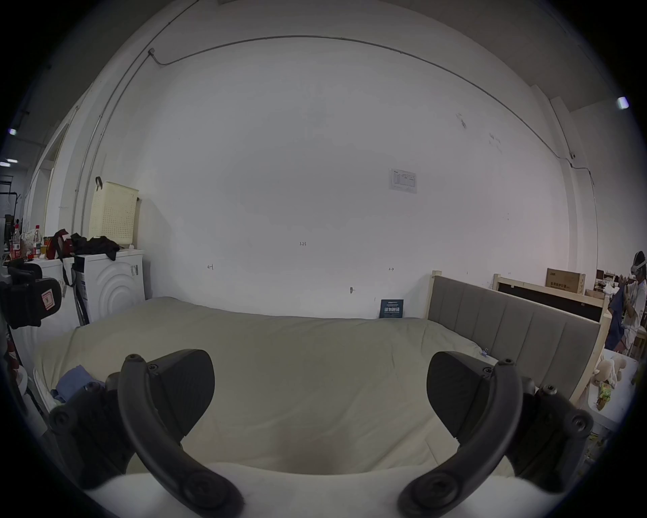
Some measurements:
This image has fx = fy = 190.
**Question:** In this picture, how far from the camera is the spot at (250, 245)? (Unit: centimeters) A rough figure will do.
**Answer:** Depth: 119 centimeters.

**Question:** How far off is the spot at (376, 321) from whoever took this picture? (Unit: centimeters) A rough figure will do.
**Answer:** About 116 centimeters from the camera.

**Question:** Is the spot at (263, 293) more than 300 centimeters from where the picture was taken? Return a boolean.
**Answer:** false

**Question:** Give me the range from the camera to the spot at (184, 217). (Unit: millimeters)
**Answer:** 1144 millimeters.

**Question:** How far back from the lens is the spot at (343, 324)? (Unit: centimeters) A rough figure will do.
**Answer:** Close to 109 centimeters.

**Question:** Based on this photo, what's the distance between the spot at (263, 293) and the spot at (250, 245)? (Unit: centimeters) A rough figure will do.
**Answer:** That's roughly 33 centimeters.

